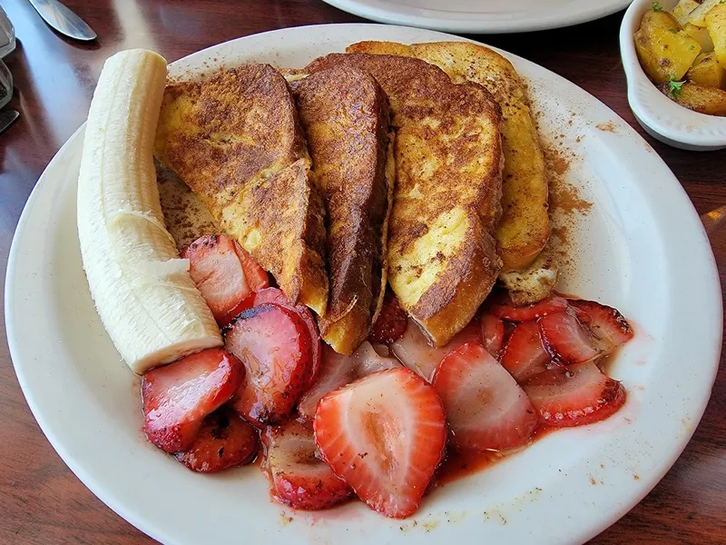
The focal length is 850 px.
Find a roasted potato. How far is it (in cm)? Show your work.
Location: (665, 52)
Opposite edges: (635, 37), (691, 64)
Size in pixels = sqrt((691 - 635)^2 + (64 - 37)^2) = 62 px
True size ≈ 2.7 cm
Distance from the camera = focal length * true size / size in pixels = 850 * 2.7 / 62 = 37.0 cm
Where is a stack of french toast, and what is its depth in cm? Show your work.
Location: (370, 178)
Opposite edges: (158, 132), (547, 219)
Size in pixels = sqrt((547 - 158)^2 + (219 - 132)^2) = 399 px
True size ≈ 15.1 cm
Distance from the camera = focal length * true size / size in pixels = 850 * 15.1 / 399 = 32.2 cm
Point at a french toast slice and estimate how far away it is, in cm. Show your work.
Location: (437, 190)
Opposite edges: (421, 62), (456, 331)
Size in pixels = sqrt((456 - 421)^2 + (331 - 62)^2) = 271 px
True size ≈ 10.1 cm
Distance from the camera = focal length * true size / size in pixels = 850 * 10.1 / 271 = 31.7 cm
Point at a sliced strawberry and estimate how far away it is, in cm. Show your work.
Location: (383, 439)
Opposite edges: (370, 375), (401, 517)
Size in pixels = sqrt((401 - 370)^2 + (517 - 375)^2) = 145 px
True size ≈ 4.5 cm
Distance from the camera = focal length * true size / size in pixels = 850 * 4.5 / 145 = 26.4 cm
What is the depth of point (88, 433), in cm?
27.3
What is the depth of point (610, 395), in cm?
28.1
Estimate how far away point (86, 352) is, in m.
0.294
